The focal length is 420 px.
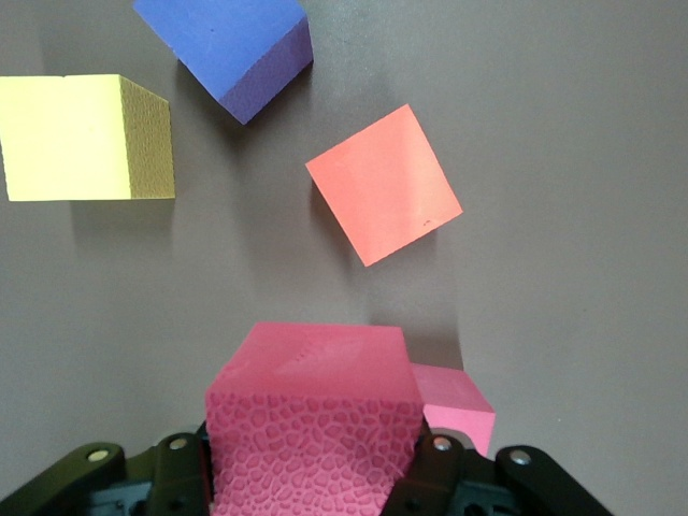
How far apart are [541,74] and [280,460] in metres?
0.269

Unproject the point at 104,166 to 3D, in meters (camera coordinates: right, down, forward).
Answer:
(-0.122, -0.048, 0.207)

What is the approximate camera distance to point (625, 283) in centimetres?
28.5

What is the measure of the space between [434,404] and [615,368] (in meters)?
0.155

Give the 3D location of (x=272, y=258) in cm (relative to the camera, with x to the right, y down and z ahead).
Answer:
(-5.0, -0.3, 27.7)

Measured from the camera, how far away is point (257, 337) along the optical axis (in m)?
0.150

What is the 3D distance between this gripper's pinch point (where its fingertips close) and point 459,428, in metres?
0.106

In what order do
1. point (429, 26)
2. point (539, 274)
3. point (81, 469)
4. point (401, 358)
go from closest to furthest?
point (81, 469) → point (401, 358) → point (429, 26) → point (539, 274)

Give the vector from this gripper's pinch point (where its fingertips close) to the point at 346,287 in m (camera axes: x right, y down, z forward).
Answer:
(0.010, -0.045, 0.117)

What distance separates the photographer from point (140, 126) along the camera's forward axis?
22.2 centimetres

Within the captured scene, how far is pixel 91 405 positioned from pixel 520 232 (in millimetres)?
320

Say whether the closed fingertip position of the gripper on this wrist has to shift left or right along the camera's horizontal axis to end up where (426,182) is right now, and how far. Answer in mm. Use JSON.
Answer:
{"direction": "right", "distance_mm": 51}

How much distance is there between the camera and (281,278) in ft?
0.917

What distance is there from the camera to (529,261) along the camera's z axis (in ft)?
0.922

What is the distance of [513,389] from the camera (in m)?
0.295

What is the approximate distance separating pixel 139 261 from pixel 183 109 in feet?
0.339

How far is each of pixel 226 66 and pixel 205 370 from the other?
195 mm

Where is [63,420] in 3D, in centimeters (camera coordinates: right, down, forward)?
(-20.0, 11.2, 29.1)

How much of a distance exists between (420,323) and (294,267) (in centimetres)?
9.4

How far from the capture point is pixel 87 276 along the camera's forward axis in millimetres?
276

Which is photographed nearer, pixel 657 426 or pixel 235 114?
pixel 235 114

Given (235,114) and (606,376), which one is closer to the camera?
(235,114)

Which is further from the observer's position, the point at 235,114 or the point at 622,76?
the point at 622,76

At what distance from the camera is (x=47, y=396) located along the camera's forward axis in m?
0.288

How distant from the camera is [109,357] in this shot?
28.5 cm

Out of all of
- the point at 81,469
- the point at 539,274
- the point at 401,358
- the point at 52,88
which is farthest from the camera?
the point at 539,274

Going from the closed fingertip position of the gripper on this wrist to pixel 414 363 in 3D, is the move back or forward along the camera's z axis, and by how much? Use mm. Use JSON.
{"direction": "forward", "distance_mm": 124}
